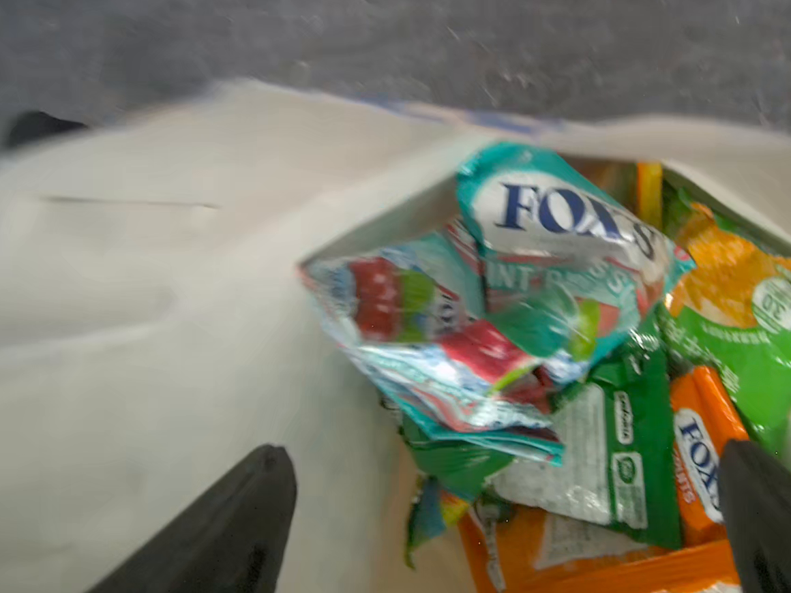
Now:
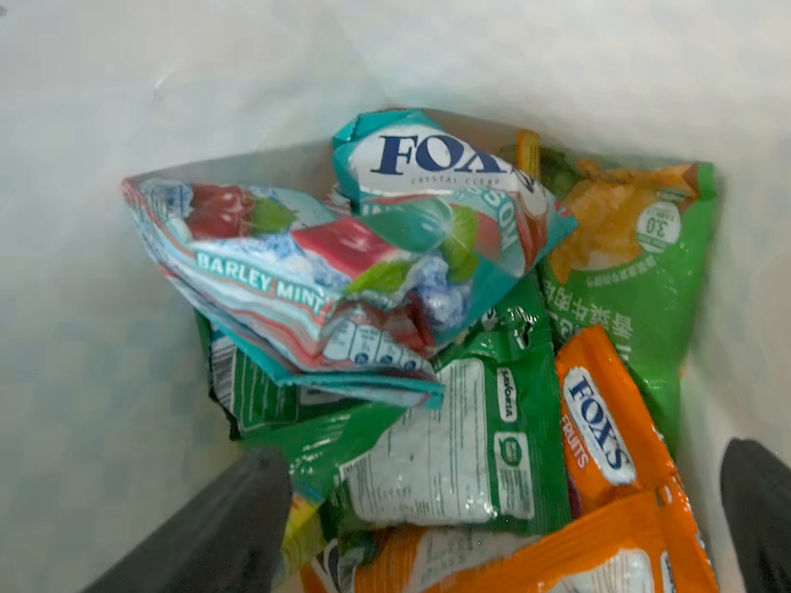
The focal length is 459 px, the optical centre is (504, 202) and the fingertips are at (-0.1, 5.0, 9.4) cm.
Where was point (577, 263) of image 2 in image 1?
[690, 302]
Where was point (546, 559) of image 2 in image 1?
[654, 575]
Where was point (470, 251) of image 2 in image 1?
[591, 340]
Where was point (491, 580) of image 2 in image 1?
[608, 577]
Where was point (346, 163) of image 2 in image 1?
[470, 209]
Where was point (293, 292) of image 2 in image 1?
[444, 388]
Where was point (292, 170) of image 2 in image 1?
[420, 203]
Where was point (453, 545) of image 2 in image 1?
[573, 532]
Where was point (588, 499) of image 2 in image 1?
[693, 530]
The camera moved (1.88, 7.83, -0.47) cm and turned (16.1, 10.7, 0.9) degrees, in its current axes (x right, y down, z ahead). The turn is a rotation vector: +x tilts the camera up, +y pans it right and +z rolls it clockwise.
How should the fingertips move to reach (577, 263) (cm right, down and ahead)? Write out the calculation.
Same point in image 1: (690, 302)
Lens distortion: small
Corrected for the turn = (690, 302) rotated by (-16.1, -10.7, -0.9) degrees = (612, 437)
Shift in y = 437 - 263 = 174 px
Pixels from centre = 437 - 202 = 235 px
Depth = (focal length * move down - pixels from centre * move ahead) / shift = (459 * 7.83 - 235 * (-0.47)) / 174 = (3593.97 - (-110.45)) / 174 = 3704.42 / 174 = 21.3 cm
Right of the camera = (x - centre x) * depth / focal length = (577 - 504) * 21.3 / 459 = 3.4 cm
Down from the camera = (y - centre y) * depth / focal length = (263 - 202) * 21.3 / 459 = 2.8 cm
Offset = (right, down, depth) - fingertips = (3.4, 2.8, 21.3) - (-0.1, 5.0, 9.4) = (3.5, -2.2, 11.9) cm
Would the fingertips close on that exact spot? no
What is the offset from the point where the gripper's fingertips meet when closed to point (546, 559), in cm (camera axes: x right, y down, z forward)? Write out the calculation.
Same point in image 1: (654, 575)
Lens distortion: small
Corrected for the turn = (654, 575) rotated by (-16.1, -10.7, -0.9) degrees = (606, 825)
Shift in y = 825 - 559 = 266 px
Pixels from centre = 825 - 202 = 623 px
Depth = (focal length * move down - pixels from centre * move ahead) / shift = (459 * 7.83 - 623 * (-0.47)) / 266 = (3593.97 - (-292.81)) / 266 = 3886.78 / 266 = 14.6 cm
Right of the camera ≈ 1.4 cm
Down from the camera ≈ 10.7 cm
Offset = (right, down, depth) - fingertips = (1.4, 10.7, 14.6) - (-0.1, 5.0, 9.4) = (1.5, 5.7, 5.2) cm
Would the fingertips close on that exact spot? no
